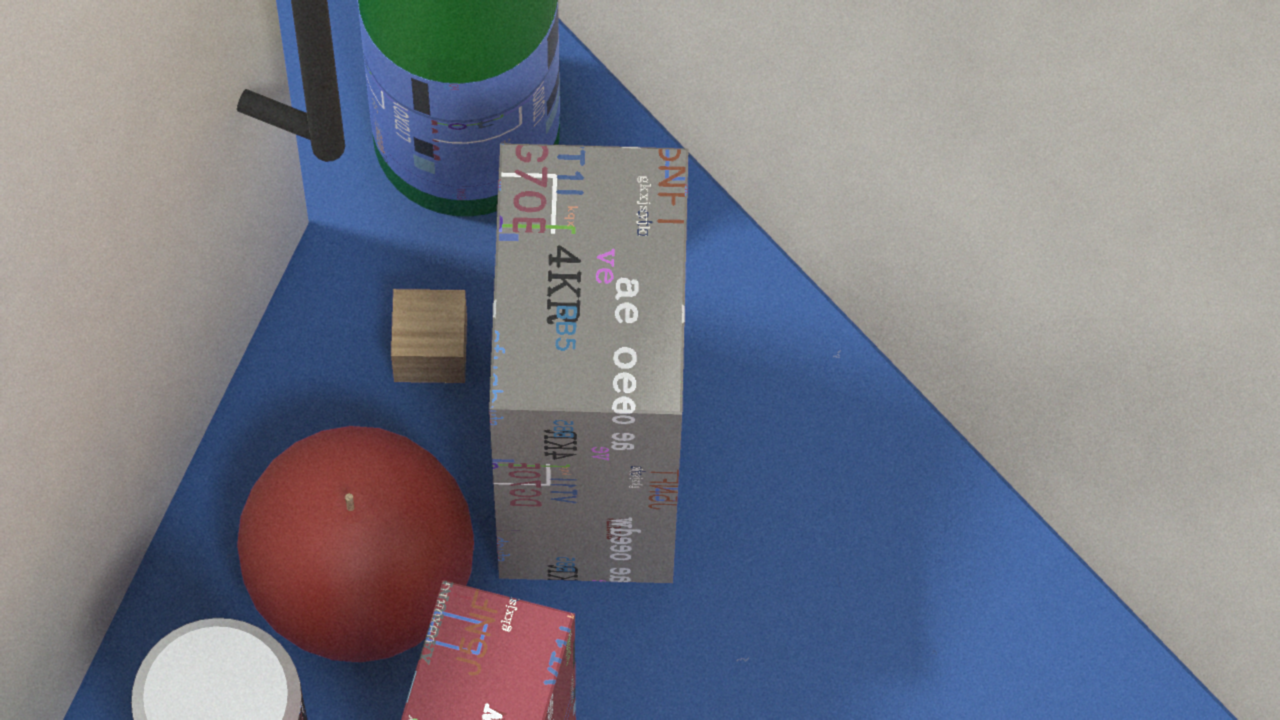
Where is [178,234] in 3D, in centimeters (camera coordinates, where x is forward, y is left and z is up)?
(141.4, 14.7, 4.0)

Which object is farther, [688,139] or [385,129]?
[688,139]

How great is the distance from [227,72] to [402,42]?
9.1 centimetres

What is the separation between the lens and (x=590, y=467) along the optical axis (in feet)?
4.700

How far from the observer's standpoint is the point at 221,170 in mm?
1435

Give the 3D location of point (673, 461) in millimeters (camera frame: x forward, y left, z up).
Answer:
(1425, -11, -33)

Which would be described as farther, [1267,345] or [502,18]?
[1267,345]

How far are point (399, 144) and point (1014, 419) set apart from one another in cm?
82.1

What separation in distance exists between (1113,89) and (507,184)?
102.1 cm

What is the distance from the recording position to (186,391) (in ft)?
4.939

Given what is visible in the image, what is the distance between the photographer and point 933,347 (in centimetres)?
233.0

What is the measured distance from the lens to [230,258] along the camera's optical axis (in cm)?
149.3

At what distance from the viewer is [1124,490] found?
7.550 feet

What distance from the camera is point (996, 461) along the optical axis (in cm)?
230.6

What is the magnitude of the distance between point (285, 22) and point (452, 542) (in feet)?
0.780

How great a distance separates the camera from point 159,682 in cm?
138.4

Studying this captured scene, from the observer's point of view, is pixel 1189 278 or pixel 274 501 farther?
pixel 1189 278

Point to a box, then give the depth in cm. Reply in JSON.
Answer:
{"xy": [588, 361], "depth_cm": 139.1}
